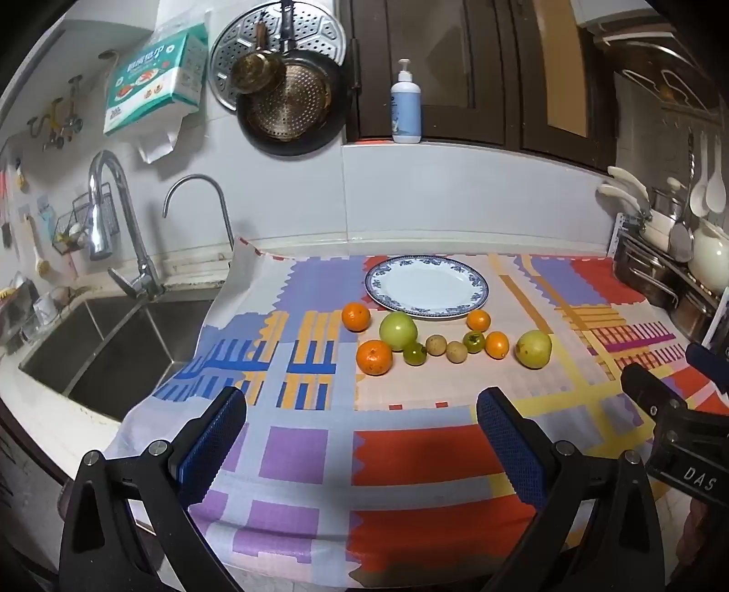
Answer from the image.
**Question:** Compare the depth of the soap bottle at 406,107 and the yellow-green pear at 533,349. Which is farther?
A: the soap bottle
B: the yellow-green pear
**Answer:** A

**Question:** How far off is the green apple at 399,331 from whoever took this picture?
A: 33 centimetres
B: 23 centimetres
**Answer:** A

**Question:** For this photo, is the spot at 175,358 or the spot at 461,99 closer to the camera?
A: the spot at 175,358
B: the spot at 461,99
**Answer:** B

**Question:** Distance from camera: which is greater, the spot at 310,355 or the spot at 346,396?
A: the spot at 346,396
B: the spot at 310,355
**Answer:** B

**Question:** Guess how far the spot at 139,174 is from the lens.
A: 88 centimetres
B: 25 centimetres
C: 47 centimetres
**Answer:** C

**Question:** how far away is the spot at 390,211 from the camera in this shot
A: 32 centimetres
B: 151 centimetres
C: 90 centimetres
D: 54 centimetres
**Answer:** D

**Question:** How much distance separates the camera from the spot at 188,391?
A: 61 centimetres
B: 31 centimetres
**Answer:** B

